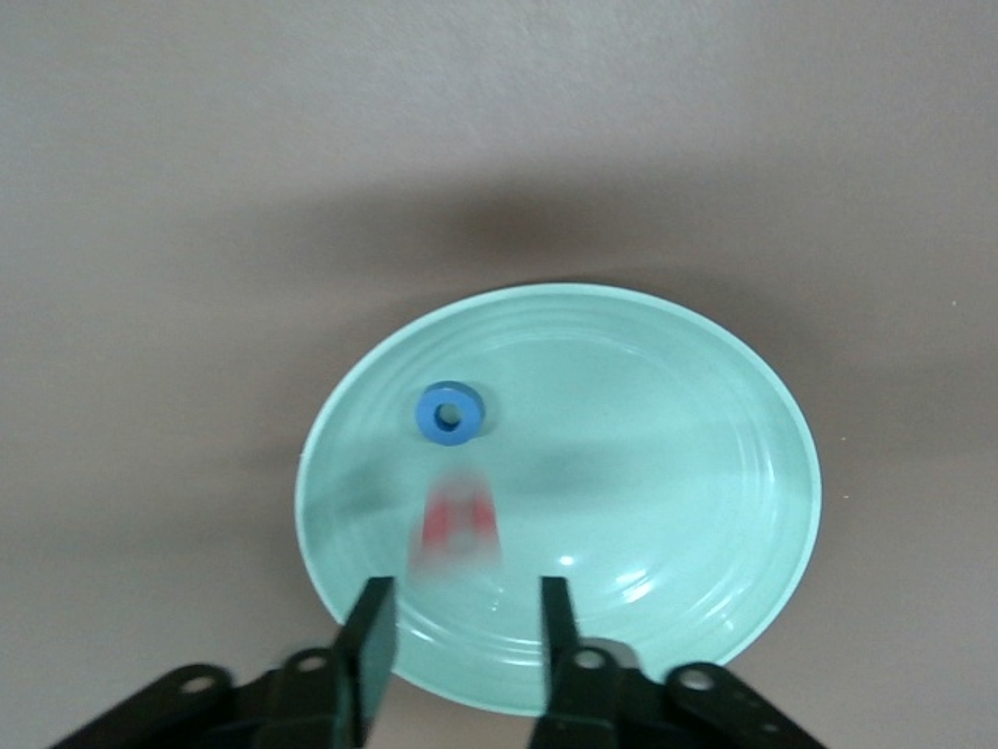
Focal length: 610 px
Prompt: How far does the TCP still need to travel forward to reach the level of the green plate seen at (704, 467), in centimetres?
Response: Approximately 7.9 centimetres.

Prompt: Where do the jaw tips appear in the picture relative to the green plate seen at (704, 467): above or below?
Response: In the picture, the jaw tips are below the green plate seen at (704, 467).

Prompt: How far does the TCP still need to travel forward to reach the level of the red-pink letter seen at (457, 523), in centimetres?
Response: Approximately 8.9 centimetres.

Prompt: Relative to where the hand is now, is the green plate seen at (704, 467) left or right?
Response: For the green plate seen at (704, 467), it's right.

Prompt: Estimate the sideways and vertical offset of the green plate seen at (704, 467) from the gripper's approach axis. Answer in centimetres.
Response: Move the gripper 9.0 centimetres right and 2.1 centimetres up.

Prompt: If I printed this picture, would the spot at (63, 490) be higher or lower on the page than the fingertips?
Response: In the picture, the spot at (63, 490) appears higher than the fingertips.

